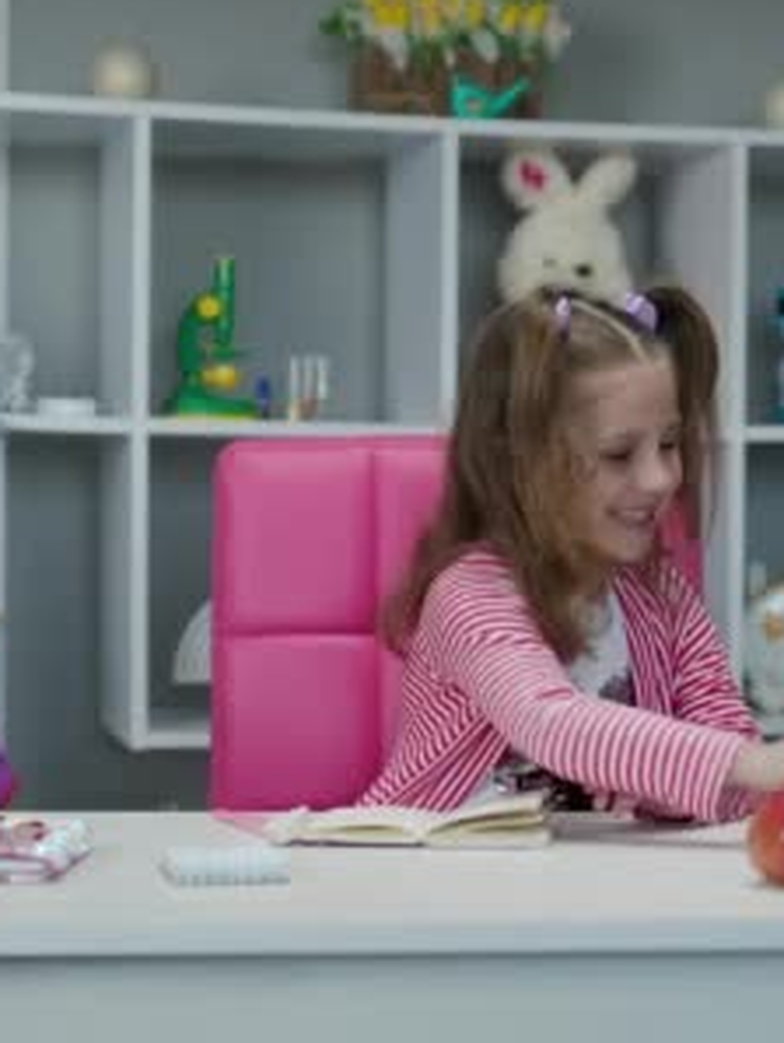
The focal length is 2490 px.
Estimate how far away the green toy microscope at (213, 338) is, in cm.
352.0
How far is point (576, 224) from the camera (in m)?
3.631
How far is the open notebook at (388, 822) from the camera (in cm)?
173.2
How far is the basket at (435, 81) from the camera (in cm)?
357.0
